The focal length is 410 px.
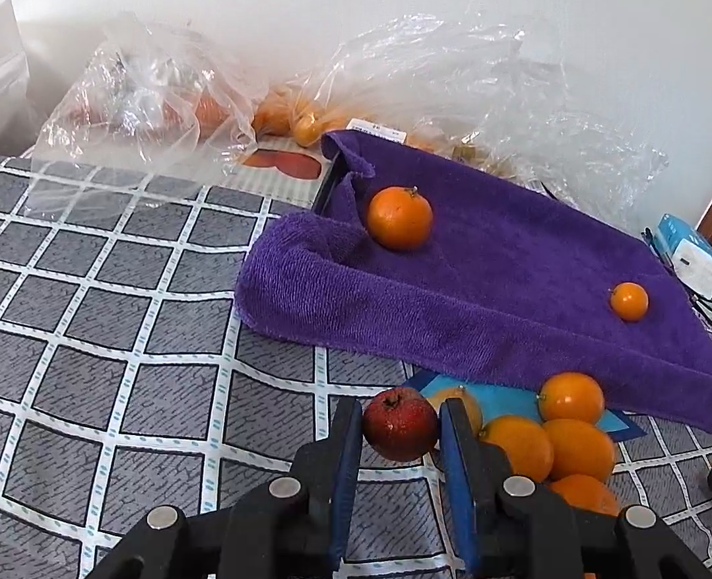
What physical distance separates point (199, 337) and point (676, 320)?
0.369 m

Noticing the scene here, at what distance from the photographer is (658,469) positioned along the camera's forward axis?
17.0 centimetres

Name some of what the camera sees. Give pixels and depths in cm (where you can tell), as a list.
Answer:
- purple towel (472,298)
- dark red fruit (400,424): 10.7 cm
- checked cloth (76,344): 14.7 cm

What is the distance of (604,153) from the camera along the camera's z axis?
1.296 feet

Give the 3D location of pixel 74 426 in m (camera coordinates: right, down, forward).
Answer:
(-0.108, 0.049, 0.120)

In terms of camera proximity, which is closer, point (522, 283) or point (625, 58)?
point (522, 283)

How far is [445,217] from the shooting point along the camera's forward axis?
1.048 feet

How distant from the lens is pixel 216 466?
12.3 centimetres

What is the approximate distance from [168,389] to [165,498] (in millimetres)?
45

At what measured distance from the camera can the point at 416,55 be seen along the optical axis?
0.370 m

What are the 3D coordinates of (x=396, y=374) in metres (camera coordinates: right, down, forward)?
(0.018, 0.039, 0.183)

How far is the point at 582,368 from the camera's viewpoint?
0.187 m

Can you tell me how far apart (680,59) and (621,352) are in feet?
1.717

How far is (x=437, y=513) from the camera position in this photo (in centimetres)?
13.2

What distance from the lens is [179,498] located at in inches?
4.38

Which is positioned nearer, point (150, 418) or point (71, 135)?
point (150, 418)

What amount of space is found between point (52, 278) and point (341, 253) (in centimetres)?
15.8
